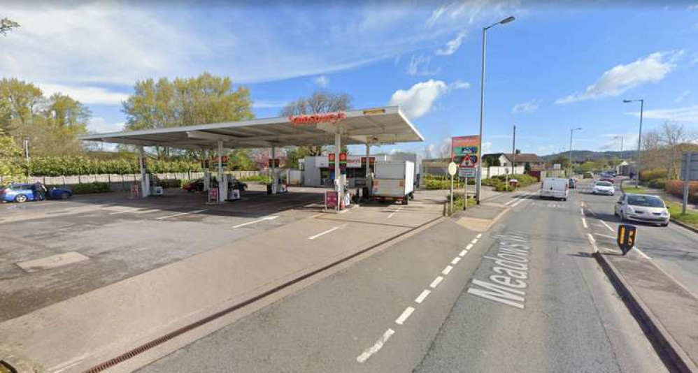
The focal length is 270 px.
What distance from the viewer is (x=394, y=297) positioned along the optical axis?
497cm

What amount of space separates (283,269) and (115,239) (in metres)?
6.47

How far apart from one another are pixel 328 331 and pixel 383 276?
2.35m

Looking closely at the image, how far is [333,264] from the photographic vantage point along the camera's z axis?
22.1 ft

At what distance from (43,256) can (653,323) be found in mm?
12961

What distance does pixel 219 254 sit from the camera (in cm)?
734

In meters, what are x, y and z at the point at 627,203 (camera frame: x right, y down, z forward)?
(13.71, 0.85, 13.38)

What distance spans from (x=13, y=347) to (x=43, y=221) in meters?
12.3

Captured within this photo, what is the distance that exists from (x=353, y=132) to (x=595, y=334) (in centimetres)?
1498

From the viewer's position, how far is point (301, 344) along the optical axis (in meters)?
3.58

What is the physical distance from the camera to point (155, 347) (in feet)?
11.6

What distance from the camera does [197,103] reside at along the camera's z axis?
34719 mm

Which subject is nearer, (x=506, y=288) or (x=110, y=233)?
(x=506, y=288)

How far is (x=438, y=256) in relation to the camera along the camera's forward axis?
24.6 feet

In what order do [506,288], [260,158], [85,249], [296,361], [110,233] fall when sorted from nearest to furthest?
1. [296,361]
2. [506,288]
3. [85,249]
4. [110,233]
5. [260,158]

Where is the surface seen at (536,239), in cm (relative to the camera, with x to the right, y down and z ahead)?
(669, 189, 970)

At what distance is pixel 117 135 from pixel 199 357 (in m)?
21.8

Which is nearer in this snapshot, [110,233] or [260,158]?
[110,233]

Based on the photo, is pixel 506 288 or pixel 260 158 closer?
pixel 506 288

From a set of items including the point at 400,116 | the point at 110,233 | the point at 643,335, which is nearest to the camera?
the point at 643,335

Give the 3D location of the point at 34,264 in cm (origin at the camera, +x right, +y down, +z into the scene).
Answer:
(-761, 189, 657)

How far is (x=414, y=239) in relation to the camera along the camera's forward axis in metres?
9.18

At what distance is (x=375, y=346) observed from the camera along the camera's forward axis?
11.7 ft
